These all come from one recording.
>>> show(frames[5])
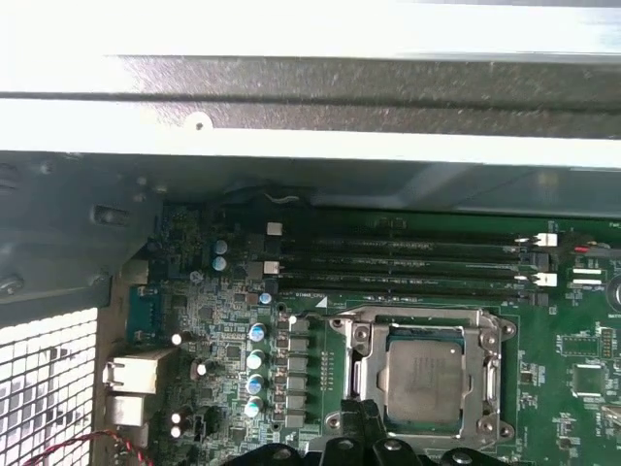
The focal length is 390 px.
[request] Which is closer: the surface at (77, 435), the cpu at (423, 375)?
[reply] The surface at (77, 435) sits closer.
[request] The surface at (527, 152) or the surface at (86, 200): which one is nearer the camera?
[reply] The surface at (527, 152), it seems.
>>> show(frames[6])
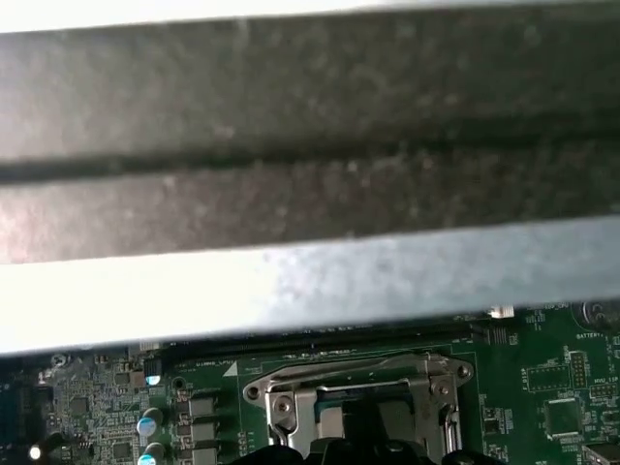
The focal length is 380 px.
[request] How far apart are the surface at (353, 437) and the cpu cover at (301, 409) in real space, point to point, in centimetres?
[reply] approx 7 centimetres
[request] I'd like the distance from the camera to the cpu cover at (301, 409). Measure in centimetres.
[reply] Roughly 16 centimetres.
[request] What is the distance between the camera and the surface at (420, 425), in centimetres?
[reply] 16 centimetres.
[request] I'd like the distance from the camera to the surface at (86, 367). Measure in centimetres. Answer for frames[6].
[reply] Close to 17 centimetres.
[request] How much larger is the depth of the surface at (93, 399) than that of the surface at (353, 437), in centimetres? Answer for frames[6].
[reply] Roughly 6 centimetres.
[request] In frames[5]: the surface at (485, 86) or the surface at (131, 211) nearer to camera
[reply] Should be the surface at (485, 86).
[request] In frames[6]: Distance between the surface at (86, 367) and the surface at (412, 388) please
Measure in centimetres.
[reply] I'd say 14 centimetres.
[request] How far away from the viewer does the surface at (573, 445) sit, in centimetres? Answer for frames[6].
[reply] 17 centimetres or so.
